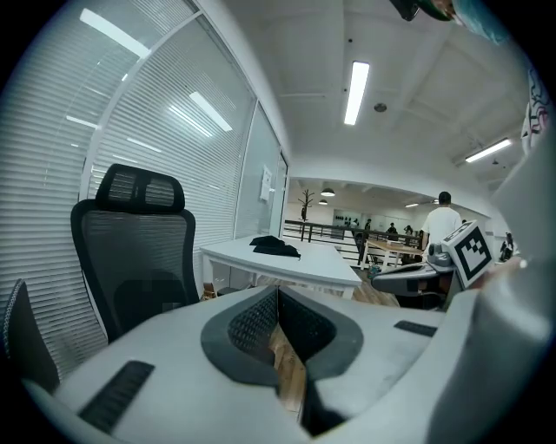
Are the camera and pixel 369,176 separated by more than 1 m? Reply YES or NO.

YES.

Please give distance of pixel 234,173 from pixel 228,155. Give it in m. Digits only.

0.184

Depth of pixel 261,252 from the viewer? Give it in m. Digits only.

0.931

Depth of pixel 359,131 from the viewer? Give it in m. Digits only.

2.643

Pixel 228,155 vs pixel 195,179: is the first one nearer the camera? Reply YES or NO.

NO.

I need the actual distance from pixel 287,100 to pixel 369,176, not the on-screen one. Give it in m. Digits only.

2.684

Is it pixel 287,100 or pixel 234,173 that's farther from the camera?

pixel 287,100

